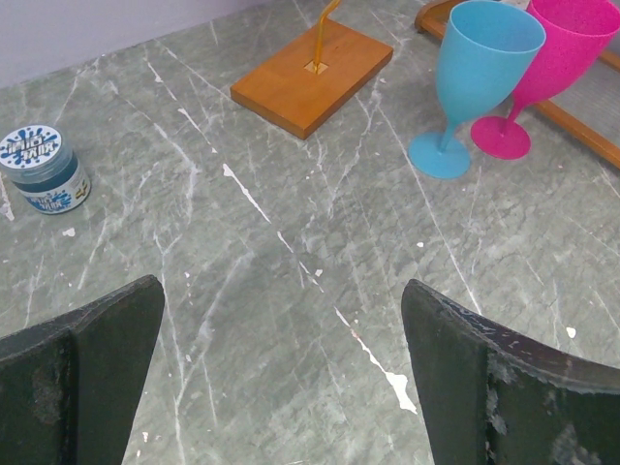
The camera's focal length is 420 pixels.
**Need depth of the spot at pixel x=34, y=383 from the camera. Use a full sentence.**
The depth of the spot at pixel x=34, y=383 is 7.6 cm.

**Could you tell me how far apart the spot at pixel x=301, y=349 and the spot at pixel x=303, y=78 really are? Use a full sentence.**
A straight line from the spot at pixel x=301, y=349 to the spot at pixel x=303, y=78 would be 34.9 cm long.

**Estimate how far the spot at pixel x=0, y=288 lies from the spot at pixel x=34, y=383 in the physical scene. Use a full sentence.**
A string stretched from the spot at pixel x=34, y=383 to the spot at pixel x=0, y=288 would measure 39.2 cm.

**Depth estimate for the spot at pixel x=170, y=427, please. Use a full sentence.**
In camera coordinates, the spot at pixel x=170, y=427 has a depth of 32.9 cm.

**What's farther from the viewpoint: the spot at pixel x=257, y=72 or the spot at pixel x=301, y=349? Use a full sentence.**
Between the spot at pixel x=257, y=72 and the spot at pixel x=301, y=349, the object deeper in the scene is the spot at pixel x=257, y=72.

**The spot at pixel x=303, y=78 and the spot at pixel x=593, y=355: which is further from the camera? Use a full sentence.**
In terms of distance to the camera, between the spot at pixel x=303, y=78 and the spot at pixel x=593, y=355 the larger belongs to the spot at pixel x=303, y=78.

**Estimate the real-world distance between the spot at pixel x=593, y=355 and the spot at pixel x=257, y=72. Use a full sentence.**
Taking depth into account, the spot at pixel x=593, y=355 and the spot at pixel x=257, y=72 are 48.7 cm apart.

